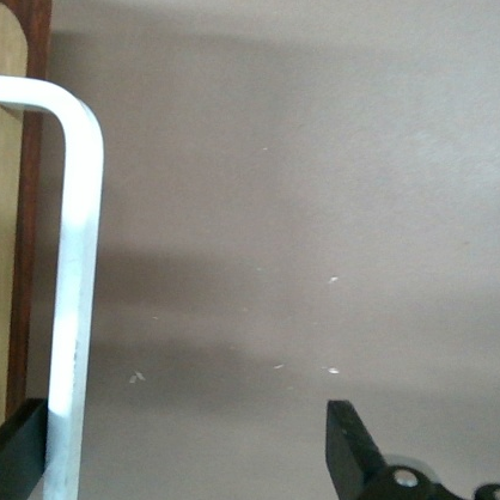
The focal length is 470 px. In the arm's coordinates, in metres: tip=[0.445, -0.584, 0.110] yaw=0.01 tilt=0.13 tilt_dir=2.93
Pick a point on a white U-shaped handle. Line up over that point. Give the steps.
White U-shaped handle: at (22, 93)
Where the gripper would land: (228, 338)
Offset right in the image ≈ -0.043 m
Offset up in the image ≈ 0.110 m
Image right, in the arm's axes = (cos(yaw), sin(yaw)) = (cos(0.01), sin(0.01)) = (1.000, 0.010)
Image up, in the arm's axes = (-sin(yaw), cos(yaw)) = (-0.010, 1.000)
Move = offset right × image right + offset up × image up = -0.043 × (1.000, 0.010) + 0.110 × (-0.010, 1.000) = (-0.044, 0.110) m
Goal = tip + move = (0.445, -0.584) + (-0.044, 0.110) = (0.401, -0.474) m
Distance to move = √((-0.044)² + 0.110²) = 0.118 m
Lined up to begin with (within 0.02 m)? 0.118 ≥ 0.02, so no
